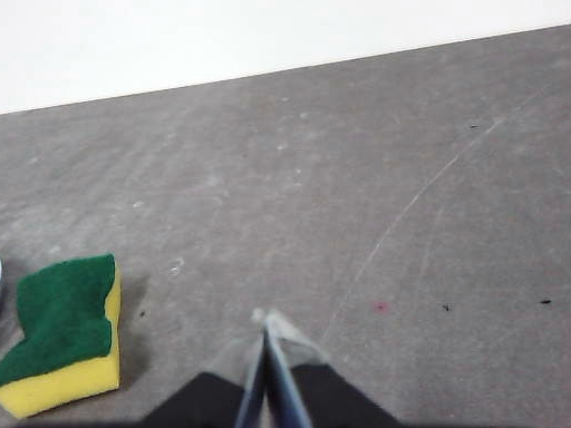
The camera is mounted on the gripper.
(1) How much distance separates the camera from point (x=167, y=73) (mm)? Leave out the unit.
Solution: 779
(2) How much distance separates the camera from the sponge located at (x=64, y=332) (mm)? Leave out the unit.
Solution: 278
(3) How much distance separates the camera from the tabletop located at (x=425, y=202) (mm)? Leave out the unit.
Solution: 387
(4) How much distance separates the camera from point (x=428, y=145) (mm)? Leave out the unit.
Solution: 465
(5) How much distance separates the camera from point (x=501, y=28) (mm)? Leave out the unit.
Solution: 699
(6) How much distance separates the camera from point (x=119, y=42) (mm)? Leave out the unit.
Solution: 764
